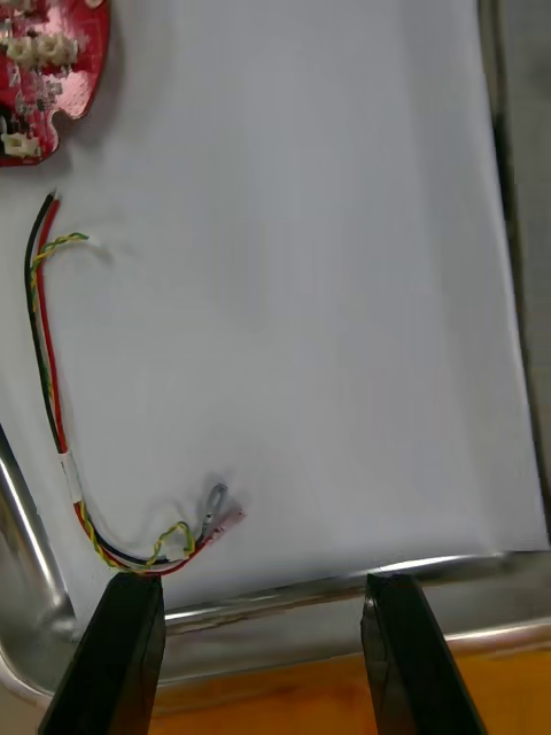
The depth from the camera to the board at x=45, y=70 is 141 millimetres.
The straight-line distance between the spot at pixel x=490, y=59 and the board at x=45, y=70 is 145 millimetres.
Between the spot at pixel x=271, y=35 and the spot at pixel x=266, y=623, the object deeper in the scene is the spot at pixel x=266, y=623.
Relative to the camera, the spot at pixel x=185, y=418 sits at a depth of 185 millimetres.
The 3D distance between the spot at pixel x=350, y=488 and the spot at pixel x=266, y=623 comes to 70 millimetres.
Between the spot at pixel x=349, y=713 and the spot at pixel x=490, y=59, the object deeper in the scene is the spot at pixel x=349, y=713.
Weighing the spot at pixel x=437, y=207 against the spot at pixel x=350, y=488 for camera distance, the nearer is the spot at pixel x=437, y=207.
